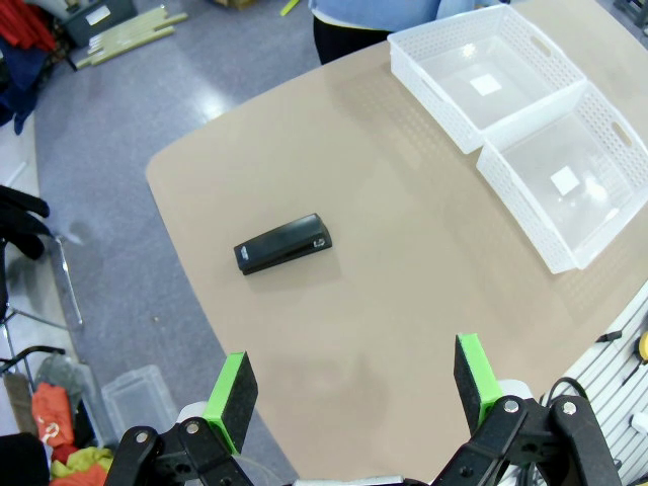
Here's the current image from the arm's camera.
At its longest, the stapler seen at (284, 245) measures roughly 4.5 inches.
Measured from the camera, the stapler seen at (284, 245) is 16.9 inches away.
